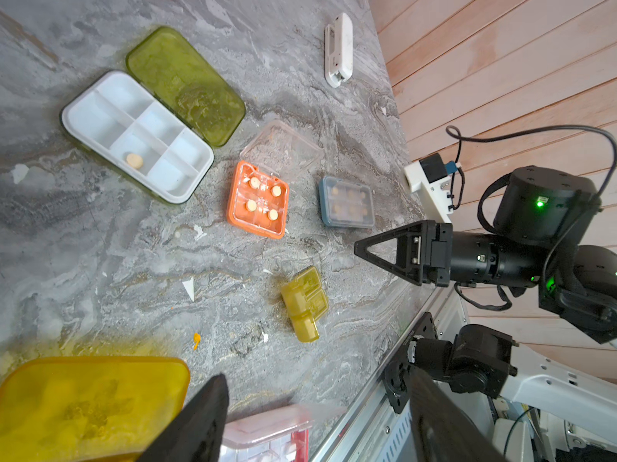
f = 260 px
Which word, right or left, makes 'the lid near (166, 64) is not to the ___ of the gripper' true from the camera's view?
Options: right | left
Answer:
right
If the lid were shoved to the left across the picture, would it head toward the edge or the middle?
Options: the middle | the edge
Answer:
the edge
